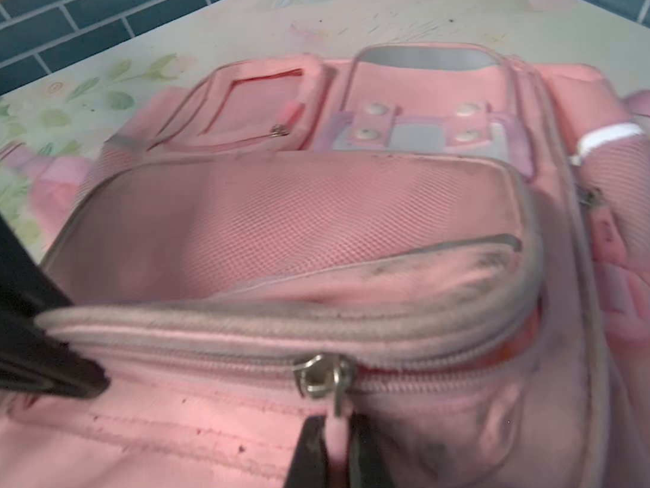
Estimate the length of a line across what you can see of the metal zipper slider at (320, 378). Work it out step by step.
True size: about 1.2 cm
Edges: (293, 368), (347, 389)
Size in pixels = sqrt((347 - 293)^2 + (389 - 368)^2) = 58 px
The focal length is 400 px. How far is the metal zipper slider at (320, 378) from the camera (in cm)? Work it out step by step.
Depth = focal length * true size / size in pixels = 400 * 1.2 / 58 = 8.3 cm
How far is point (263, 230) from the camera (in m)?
0.17
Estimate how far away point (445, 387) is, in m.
0.10
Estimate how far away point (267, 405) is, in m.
0.10
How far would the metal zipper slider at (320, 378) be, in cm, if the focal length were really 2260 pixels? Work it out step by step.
Depth = focal length * true size / size in pixels = 2260 * 1.2 / 58 = 46.8 cm
